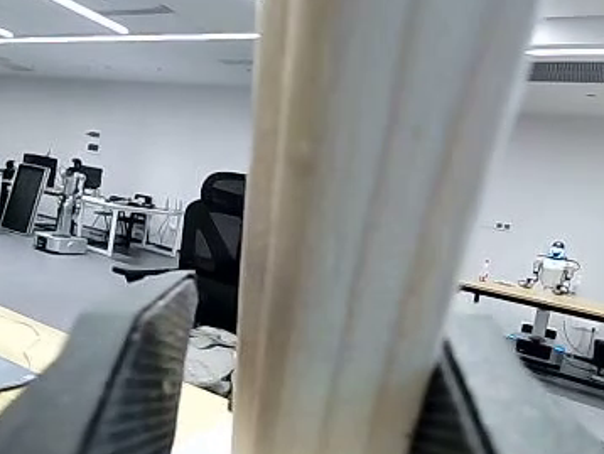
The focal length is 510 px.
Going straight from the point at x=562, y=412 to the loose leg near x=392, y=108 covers 0.041 metres.
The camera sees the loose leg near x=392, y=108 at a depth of 0.053 metres.
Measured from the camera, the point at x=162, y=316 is 0.079 metres away.
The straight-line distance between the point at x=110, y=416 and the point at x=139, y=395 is 0.009 metres.
